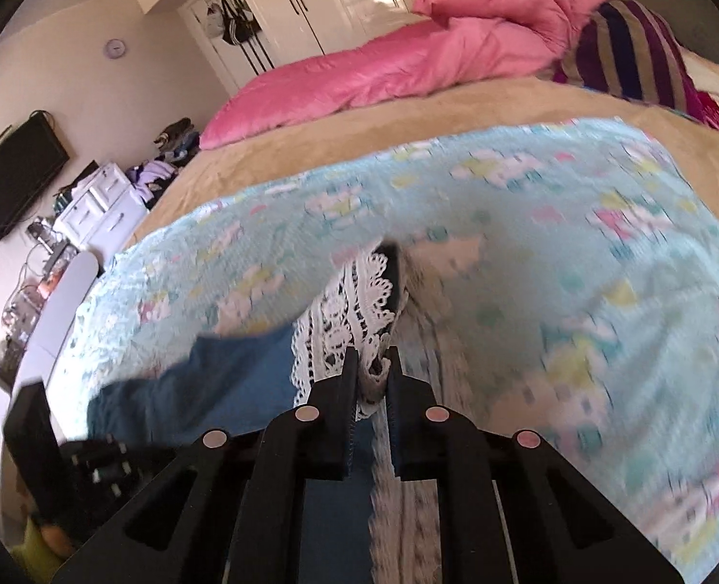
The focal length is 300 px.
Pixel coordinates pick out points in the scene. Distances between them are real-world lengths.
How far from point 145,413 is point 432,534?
0.35 m

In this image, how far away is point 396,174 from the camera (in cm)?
38.9

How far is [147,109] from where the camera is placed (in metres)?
1.71

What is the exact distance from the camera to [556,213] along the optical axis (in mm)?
244

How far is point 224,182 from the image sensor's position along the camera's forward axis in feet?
2.29

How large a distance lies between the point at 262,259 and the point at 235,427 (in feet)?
0.75

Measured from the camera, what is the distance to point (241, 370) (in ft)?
0.88

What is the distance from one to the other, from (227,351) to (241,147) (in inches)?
35.60

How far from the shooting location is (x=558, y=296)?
0.650 feet

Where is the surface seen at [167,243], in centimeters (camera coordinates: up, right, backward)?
(11.7, -46.9, -60.9)

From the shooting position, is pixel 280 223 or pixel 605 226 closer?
pixel 605 226

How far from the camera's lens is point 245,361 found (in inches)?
10.69

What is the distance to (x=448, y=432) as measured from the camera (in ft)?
0.23

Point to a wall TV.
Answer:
(21, 177)

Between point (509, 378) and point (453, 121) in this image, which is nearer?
point (509, 378)

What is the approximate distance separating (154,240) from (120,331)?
0.32m

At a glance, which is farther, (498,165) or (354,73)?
(354,73)

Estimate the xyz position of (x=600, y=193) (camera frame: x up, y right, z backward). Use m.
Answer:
(0.108, 0.265, -0.234)
